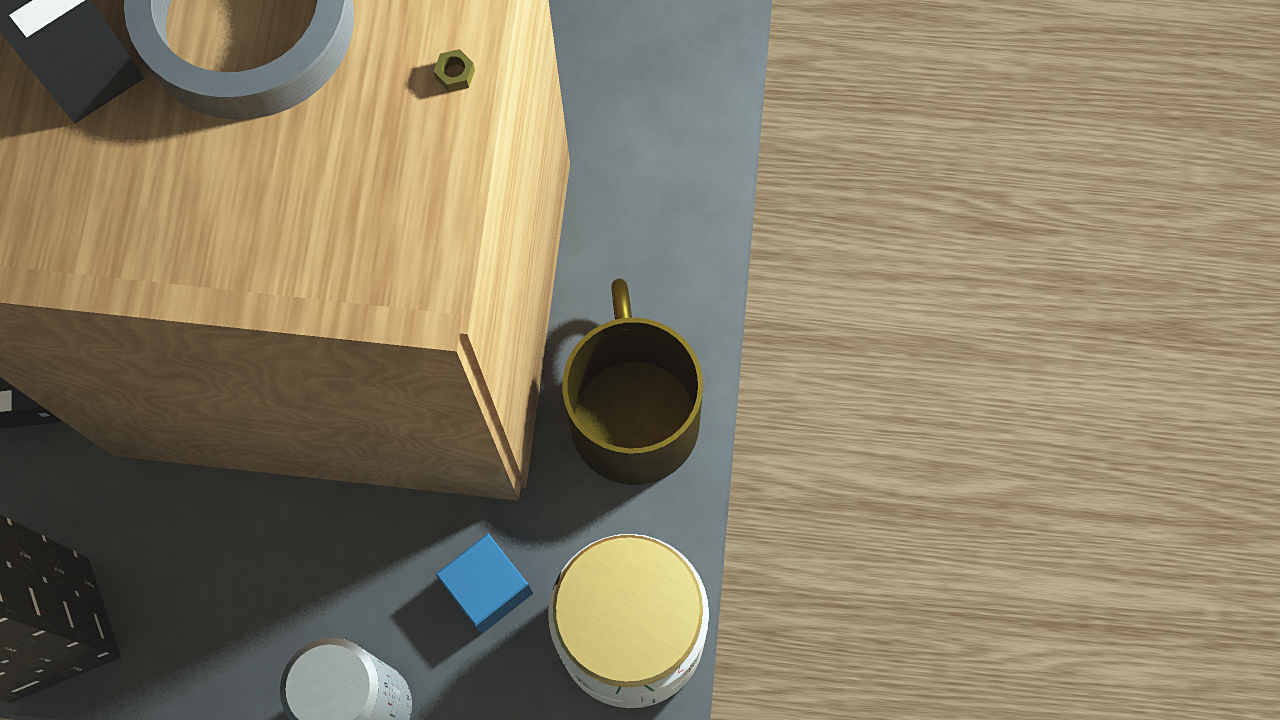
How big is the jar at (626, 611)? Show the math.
Real size: about 10.1 cm
Endpoints: (593, 543), (669, 696)
Size in pixels = sqrt((669 - 593)^2 + (696 - 543)^2) = 171 px
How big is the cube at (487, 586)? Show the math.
Real size: about 4.4 cm
Endpoints: (462, 554), (507, 612)
Size in pixels = sqrt((507 - 462)^2 + (612 - 554)^2) = 73 px
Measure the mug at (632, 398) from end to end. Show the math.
Real size: about 10.0 cm
Endpoints: (592, 468), (673, 330)
Size in pixels = sqrt((673 - 592)^2 + (468 - 330)^2) = 160 px
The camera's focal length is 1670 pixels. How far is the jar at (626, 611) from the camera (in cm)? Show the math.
Distance from the camera = focal length * real size / size in pixels = 1670 * 10.1 / 171 = 98.6 cm
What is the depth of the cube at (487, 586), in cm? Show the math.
Distance from the camera = focal length * real size / size in pixels = 1670 * 4.4 / 73 = 100.7 cm
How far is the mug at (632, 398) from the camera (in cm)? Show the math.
Distance from the camera = focal length * real size / size in pixels = 1670 * 10.0 / 160 = 104.4 cm
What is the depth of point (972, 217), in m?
1.917
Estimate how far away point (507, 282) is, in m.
0.854
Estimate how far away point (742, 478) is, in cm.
183.6
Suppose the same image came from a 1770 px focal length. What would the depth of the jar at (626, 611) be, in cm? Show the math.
Distance from the camera = focal length * real size / size in pixels = 1770 * 10.1 / 171 = 104.5 cm
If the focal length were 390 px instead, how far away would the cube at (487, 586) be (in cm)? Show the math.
Distance from the camera = focal length * real size / size in pixels = 390 * 4.4 / 73 = 23.5 cm
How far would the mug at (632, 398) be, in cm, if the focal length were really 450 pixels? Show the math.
Distance from the camera = focal length * real size / size in pixels = 450 * 10.0 / 160 = 28.1 cm
